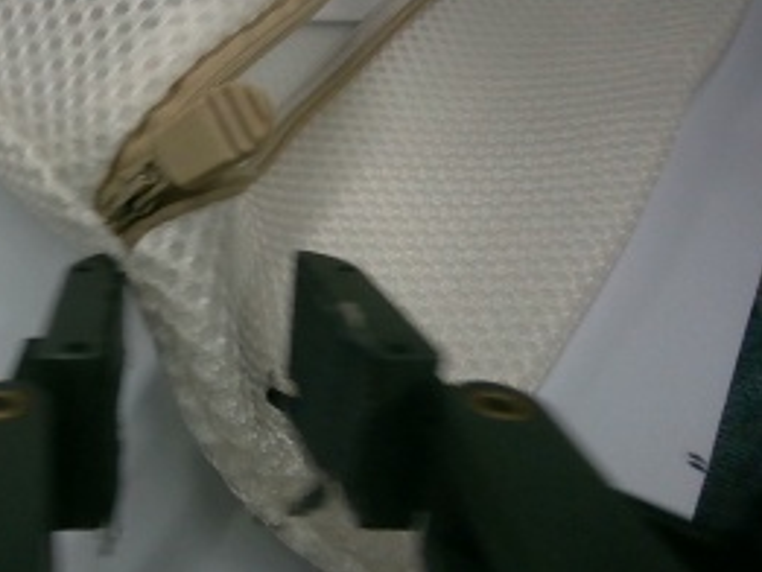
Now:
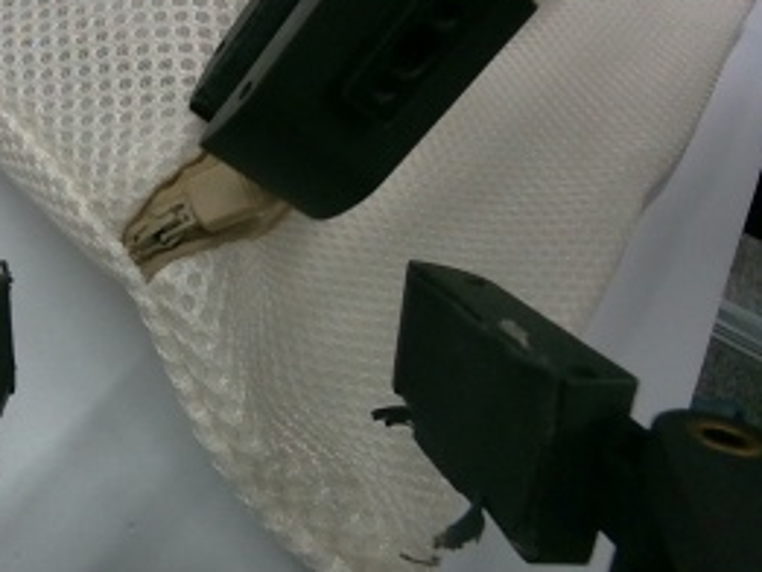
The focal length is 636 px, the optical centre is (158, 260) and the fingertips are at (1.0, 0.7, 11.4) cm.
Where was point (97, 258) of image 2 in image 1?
[69, 233]
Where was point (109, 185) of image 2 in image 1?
[69, 146]
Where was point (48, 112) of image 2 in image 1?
out of view
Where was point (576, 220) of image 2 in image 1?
[615, 120]
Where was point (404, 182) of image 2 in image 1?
[419, 95]
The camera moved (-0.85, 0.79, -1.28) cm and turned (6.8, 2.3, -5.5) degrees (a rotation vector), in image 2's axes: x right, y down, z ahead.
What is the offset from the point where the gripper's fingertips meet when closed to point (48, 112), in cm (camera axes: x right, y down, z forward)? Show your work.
In image 1: out of view, so can't triangulate
Depth ≈ 11.6 cm
Right of the camera = (x - centre x) · depth / focal length = (48 - 158) · 11.6 / 636 = -2.0 cm
Down from the camera = (y - centre y) · depth / focal length = (112 - 260) · 11.6 / 636 = -2.7 cm
Offset = (right, down, depth) - fingertips = (-2.0, -2.7, 11.6) - (1.0, 0.7, 11.4) = (-3.0, -3.4, 0.2) cm
If I closed now, would that point be between the fingertips? no
